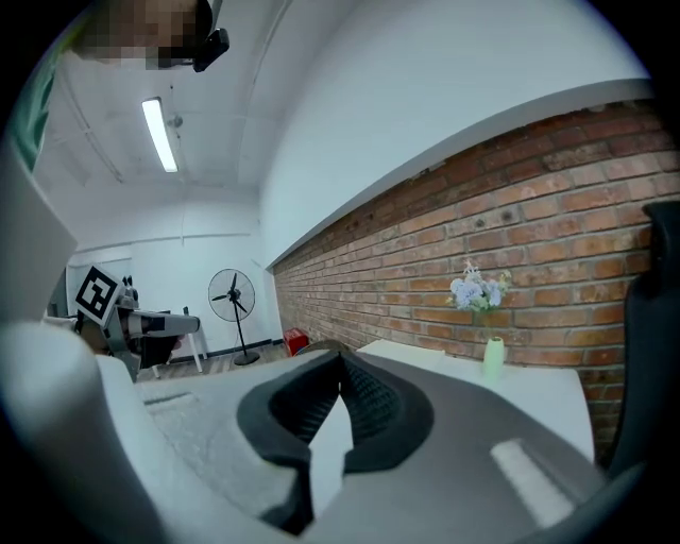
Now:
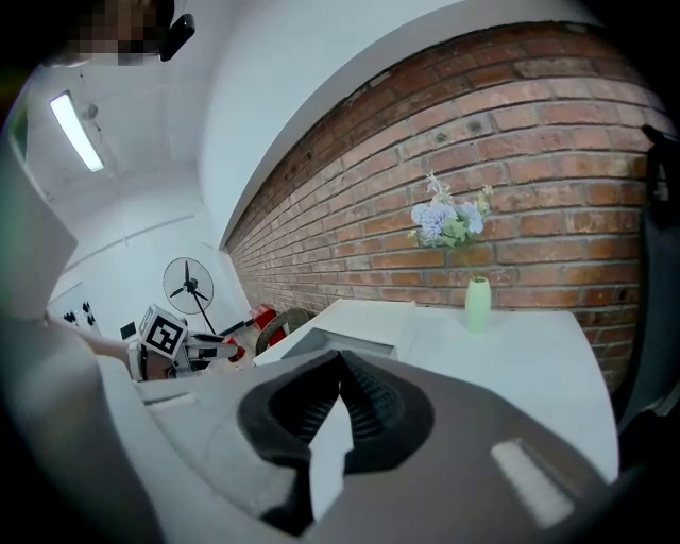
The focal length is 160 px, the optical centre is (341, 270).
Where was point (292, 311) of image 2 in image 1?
[328, 342]
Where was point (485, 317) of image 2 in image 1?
[499, 369]
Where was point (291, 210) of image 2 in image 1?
[347, 256]
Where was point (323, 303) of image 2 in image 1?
[360, 340]
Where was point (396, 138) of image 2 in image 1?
[445, 219]
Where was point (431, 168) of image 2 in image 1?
[470, 247]
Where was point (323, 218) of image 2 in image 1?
[376, 269]
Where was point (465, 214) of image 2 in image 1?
[488, 291]
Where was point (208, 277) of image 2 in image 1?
[252, 292]
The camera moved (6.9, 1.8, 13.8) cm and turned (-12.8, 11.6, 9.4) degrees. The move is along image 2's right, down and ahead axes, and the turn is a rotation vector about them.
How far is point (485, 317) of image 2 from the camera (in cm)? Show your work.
Same point in image 1: (499, 369)
Lens distortion: too large to triangulate
Depth by eye ≈ 27.0 cm
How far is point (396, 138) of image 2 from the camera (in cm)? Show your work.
Same point in image 1: (445, 219)
Lens distortion: too large to triangulate
Depth by eye ≈ 34.7 cm
